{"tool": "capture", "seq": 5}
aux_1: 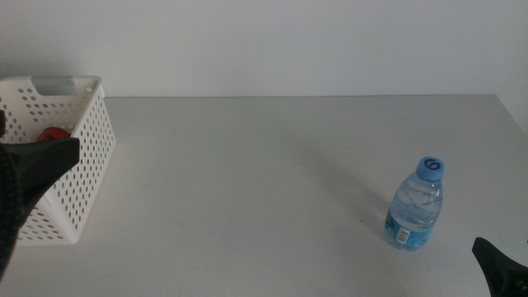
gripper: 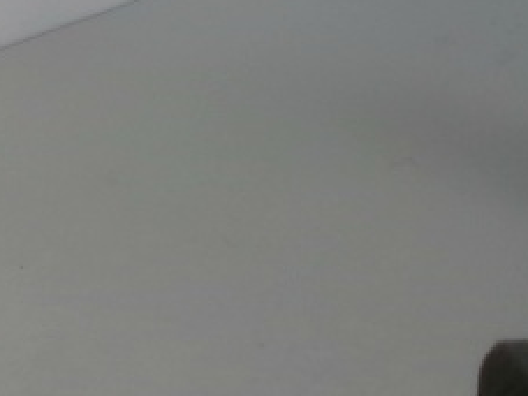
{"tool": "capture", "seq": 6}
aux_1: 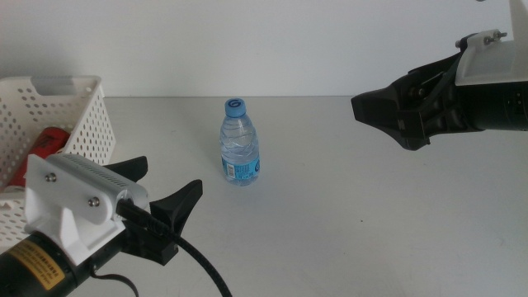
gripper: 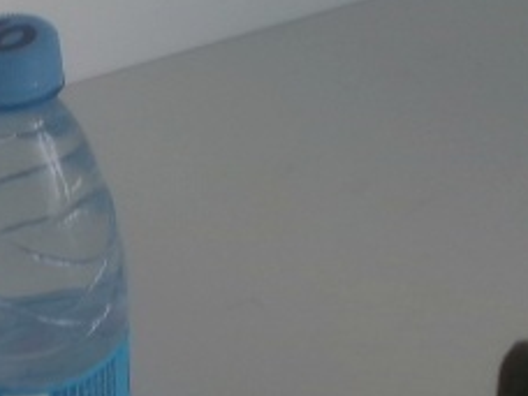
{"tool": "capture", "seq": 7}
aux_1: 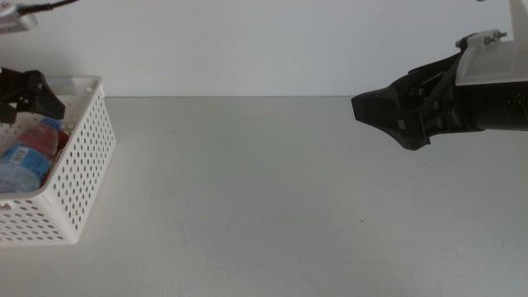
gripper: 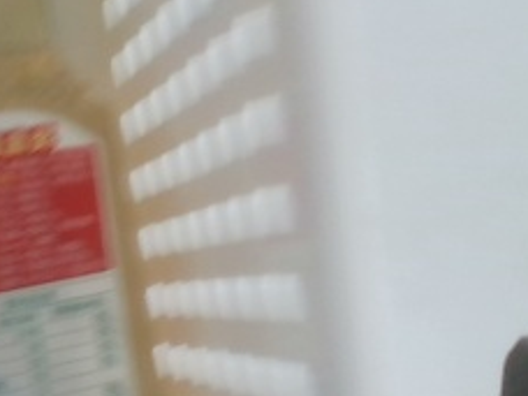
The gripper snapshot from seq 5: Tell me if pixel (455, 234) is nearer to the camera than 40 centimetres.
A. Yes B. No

B

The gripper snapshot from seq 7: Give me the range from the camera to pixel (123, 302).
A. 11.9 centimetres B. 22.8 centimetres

B

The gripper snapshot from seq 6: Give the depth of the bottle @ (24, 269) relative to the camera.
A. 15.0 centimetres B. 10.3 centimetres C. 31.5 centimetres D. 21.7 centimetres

C

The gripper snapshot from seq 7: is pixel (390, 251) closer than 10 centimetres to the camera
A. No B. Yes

A

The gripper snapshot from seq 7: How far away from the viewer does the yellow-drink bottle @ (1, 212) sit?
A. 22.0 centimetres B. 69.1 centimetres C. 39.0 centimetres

A

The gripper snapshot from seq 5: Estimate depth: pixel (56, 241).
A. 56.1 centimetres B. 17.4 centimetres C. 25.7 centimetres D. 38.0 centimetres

A

